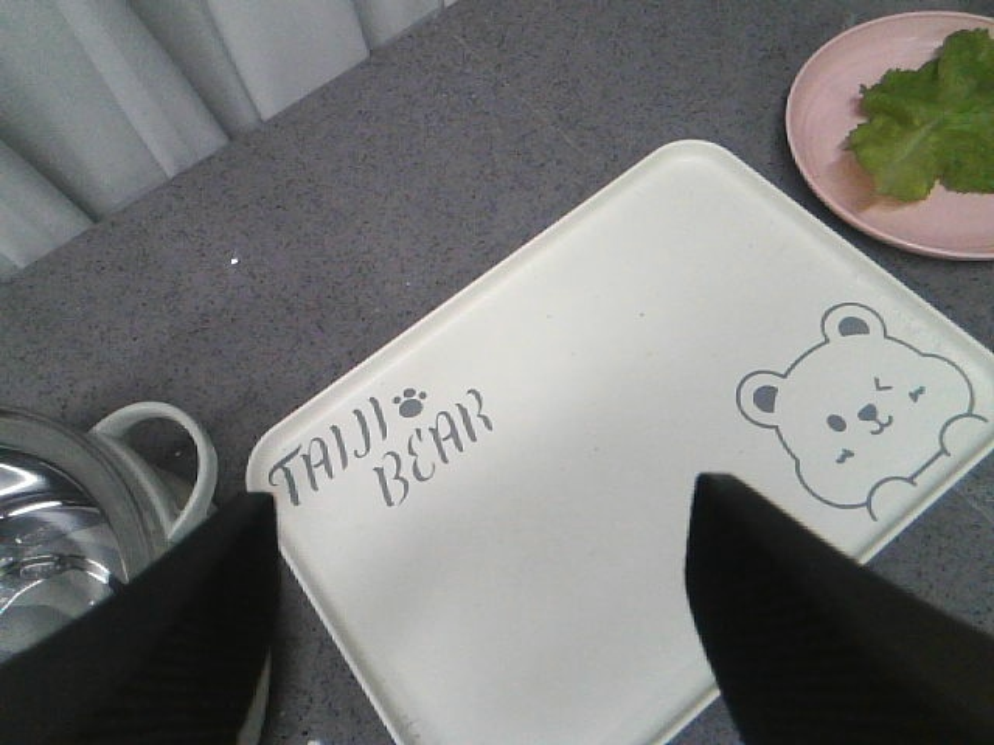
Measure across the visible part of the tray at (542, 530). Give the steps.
True size ~ 37.5 cm
Edge pixels: (353, 668), (891, 278)
Size in the image = sqrt((891 - 353)**2 + (668 - 278)**2) = 664 px
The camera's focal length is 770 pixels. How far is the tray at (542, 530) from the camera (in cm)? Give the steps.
Depth = focal length * true size / size in the image = 770 * 37.5 / 664 = 43.5 cm
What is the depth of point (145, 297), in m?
0.55
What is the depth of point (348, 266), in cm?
53.7
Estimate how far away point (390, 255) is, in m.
0.54
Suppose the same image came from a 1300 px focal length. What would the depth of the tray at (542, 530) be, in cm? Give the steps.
Depth = focal length * true size / size in the image = 1300 * 37.5 / 664 = 73.4 cm
